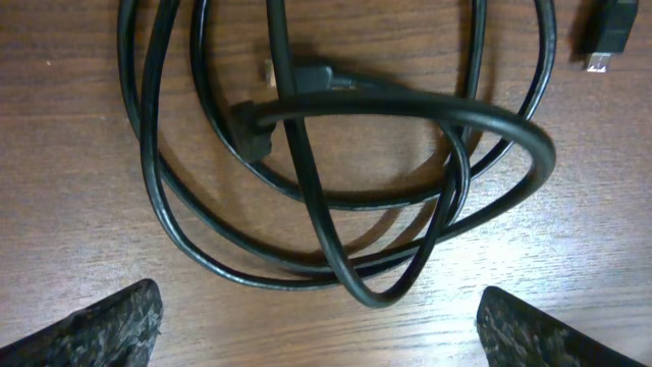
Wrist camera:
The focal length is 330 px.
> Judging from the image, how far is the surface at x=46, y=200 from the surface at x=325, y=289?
14.0cm
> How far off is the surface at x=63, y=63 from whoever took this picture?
13.0cm
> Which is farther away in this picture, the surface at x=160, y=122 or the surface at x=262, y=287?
the surface at x=262, y=287
